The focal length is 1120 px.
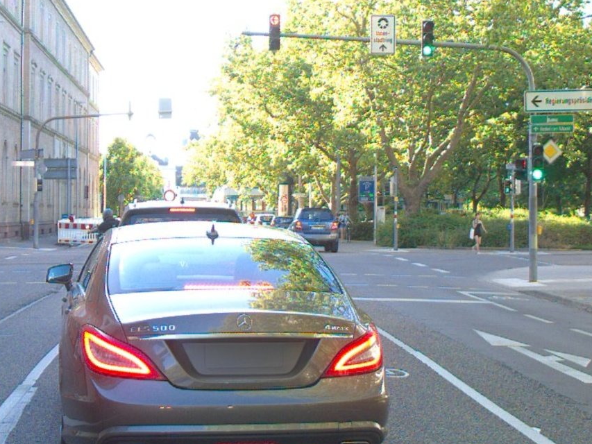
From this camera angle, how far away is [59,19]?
68.2 m

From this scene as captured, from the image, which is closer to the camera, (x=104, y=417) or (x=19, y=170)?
(x=104, y=417)

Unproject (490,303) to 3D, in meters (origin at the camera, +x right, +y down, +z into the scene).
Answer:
(3.45, 1.39, 20.30)

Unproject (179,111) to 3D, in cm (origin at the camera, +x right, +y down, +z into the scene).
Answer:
(-499, -449, 4757)

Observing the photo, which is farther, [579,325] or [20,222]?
[20,222]

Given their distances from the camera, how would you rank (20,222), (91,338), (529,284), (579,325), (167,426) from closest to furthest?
(167,426)
(91,338)
(579,325)
(529,284)
(20,222)

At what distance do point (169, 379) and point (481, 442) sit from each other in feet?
9.80

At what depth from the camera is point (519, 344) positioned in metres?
14.0

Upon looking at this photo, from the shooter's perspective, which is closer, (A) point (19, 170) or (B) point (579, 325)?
(B) point (579, 325)

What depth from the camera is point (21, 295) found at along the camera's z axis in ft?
69.0

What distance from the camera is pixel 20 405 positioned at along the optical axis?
8.93m

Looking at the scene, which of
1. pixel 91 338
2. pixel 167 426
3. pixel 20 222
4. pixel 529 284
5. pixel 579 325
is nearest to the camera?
pixel 167 426

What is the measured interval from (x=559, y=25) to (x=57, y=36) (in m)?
32.7

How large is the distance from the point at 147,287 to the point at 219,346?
2.14ft

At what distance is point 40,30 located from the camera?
197 ft

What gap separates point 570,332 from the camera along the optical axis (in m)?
15.6

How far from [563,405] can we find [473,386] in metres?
1.01

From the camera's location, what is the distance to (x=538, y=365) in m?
11.9

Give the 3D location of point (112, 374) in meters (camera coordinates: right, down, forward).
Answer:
(-0.93, 0.74, 5.64)

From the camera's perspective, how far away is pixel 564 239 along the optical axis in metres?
48.9

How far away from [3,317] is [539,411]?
9.65 meters

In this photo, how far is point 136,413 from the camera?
5539 millimetres

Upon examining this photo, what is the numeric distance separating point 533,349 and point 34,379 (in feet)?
19.7
